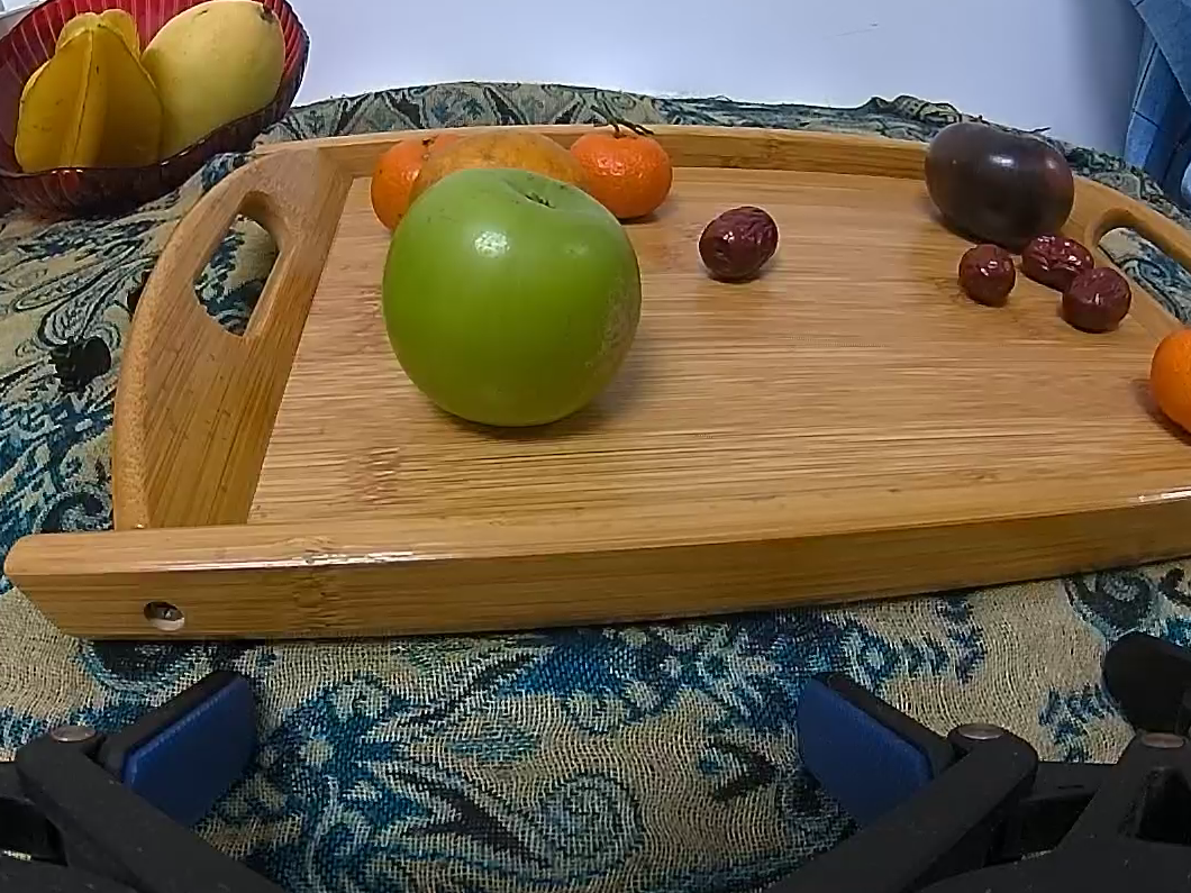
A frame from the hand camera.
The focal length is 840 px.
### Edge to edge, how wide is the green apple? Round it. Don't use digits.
Six centimetres

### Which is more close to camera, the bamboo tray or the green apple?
The green apple

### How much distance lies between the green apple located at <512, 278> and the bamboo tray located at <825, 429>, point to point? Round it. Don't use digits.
Nine centimetres

